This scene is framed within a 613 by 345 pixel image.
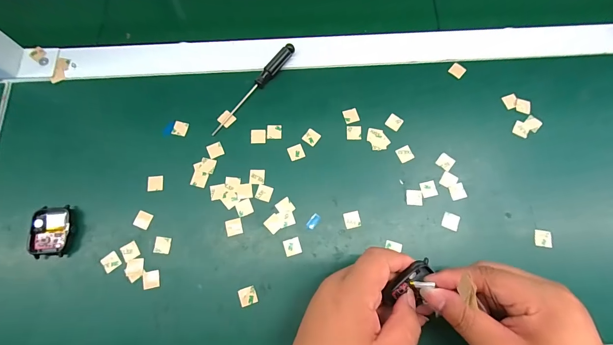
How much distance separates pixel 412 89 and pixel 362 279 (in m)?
0.222

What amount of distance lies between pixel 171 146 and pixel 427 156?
0.270 m

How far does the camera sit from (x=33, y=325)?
284 mm

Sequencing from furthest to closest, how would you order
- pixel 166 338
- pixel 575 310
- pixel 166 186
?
pixel 166 186 → pixel 166 338 → pixel 575 310

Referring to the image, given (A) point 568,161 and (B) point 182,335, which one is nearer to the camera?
(B) point 182,335

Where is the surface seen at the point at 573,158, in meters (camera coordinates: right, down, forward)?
(0.283, -0.014, 0.324)

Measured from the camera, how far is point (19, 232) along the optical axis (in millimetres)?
301

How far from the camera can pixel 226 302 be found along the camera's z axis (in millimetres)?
284

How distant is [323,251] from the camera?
0.296 metres

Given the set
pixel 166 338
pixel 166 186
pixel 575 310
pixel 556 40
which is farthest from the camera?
pixel 556 40

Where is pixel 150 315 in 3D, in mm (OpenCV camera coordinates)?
(-144, 132, 282)

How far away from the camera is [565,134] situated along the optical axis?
13.04 inches

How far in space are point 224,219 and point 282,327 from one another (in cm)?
11.5

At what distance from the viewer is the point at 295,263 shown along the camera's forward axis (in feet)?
0.961

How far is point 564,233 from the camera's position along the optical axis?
0.987 ft

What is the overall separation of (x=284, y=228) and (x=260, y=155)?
0.263 ft

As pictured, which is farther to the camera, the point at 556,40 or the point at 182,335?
the point at 556,40

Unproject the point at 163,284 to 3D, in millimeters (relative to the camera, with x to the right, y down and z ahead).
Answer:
(-135, 105, 288)

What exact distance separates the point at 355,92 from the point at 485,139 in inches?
5.76

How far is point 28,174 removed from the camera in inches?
12.30

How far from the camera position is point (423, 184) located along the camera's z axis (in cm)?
31.3

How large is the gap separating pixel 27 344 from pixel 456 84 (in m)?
0.500

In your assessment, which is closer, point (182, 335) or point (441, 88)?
point (182, 335)
